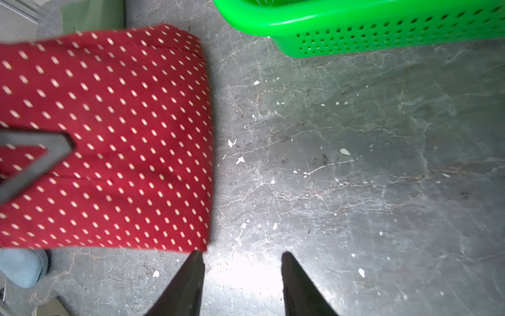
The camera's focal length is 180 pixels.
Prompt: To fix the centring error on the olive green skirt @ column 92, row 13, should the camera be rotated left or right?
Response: left

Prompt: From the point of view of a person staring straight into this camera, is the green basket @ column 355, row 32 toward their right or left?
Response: left

